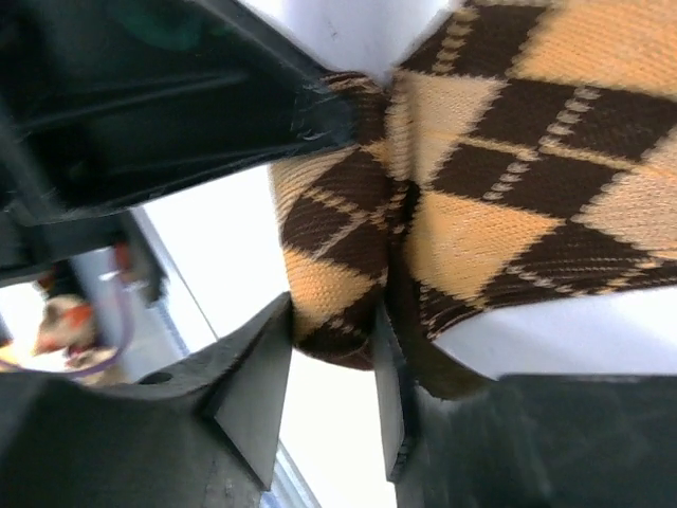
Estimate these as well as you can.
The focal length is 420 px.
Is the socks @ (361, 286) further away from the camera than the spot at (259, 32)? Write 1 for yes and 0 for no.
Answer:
1
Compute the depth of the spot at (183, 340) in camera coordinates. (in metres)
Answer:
Around 0.38m
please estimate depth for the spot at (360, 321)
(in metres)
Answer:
Around 0.13m
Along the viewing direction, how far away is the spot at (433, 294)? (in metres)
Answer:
Around 0.13m
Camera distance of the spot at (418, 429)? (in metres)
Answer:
Around 0.06m
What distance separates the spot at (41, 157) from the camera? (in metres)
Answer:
Around 0.09m
